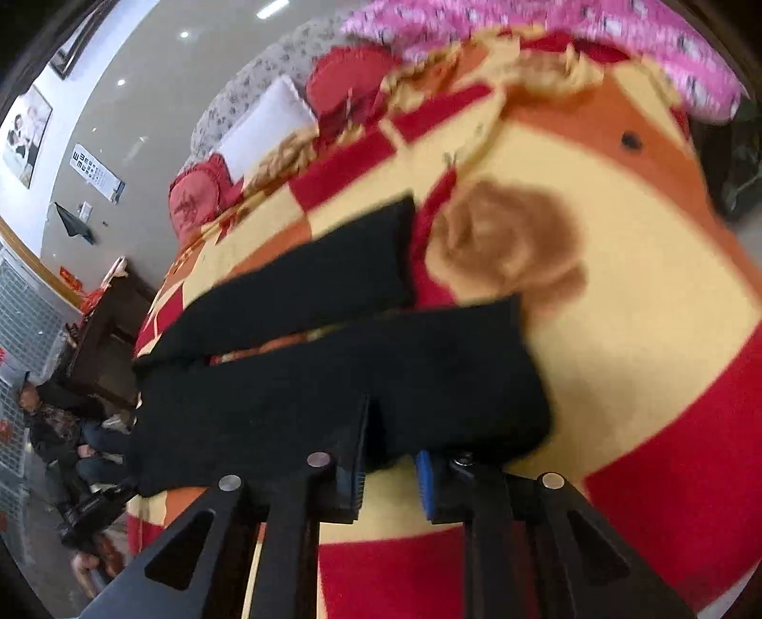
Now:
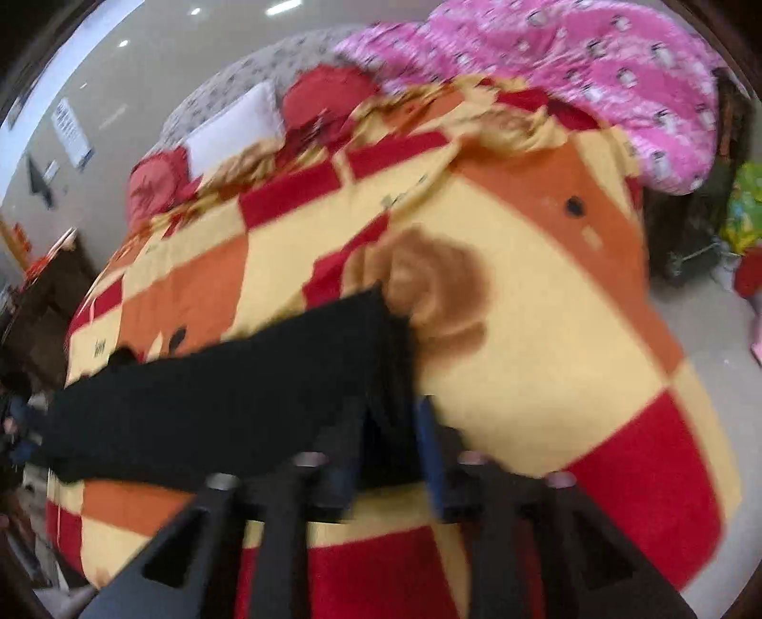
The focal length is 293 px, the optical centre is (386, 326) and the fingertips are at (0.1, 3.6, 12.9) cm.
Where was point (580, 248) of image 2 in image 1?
[657, 178]
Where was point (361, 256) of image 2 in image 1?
[440, 213]
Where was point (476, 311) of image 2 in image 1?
[571, 252]
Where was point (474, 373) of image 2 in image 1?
[584, 317]
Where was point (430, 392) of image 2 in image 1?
[540, 345]
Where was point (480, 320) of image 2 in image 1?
[578, 260]
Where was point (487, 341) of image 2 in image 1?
[590, 282]
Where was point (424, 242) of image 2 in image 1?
[498, 190]
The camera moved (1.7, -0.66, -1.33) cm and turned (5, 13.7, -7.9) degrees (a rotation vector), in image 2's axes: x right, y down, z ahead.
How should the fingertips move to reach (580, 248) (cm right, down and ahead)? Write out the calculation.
In image 1: (657, 178)
Lens distortion: too large to triangulate
Depth by eye ~ 17.0 cm
Right of the camera ~ 13.8 cm
Down from the camera ~ -5.6 cm
Offset = (right, down, depth) - fingertips = (13.8, -5.6, 17.0) - (0.1, 3.6, 12.9) = (13.7, -9.2, 4.1) cm
If I closed now, would that point be between the fingertips? no
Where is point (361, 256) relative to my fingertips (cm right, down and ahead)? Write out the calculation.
In image 1: (440, 213)
Lens distortion: too large to triangulate
Depth by eye ~ 22.1 cm
Right of the camera = (x - centre x) * depth / focal length = (361 - 386) * 22.1 / 293 = -1.9 cm
Down from the camera = (y - centre y) * depth / focal length = (256 - 326) * 22.1 / 293 = -5.3 cm
Offset = (right, down, depth) - fingertips = (-1.9, -5.3, 22.1) - (0.1, 3.6, 12.9) = (-2.0, -8.9, 9.2) cm
If I closed now, would that point be between the fingertips? no
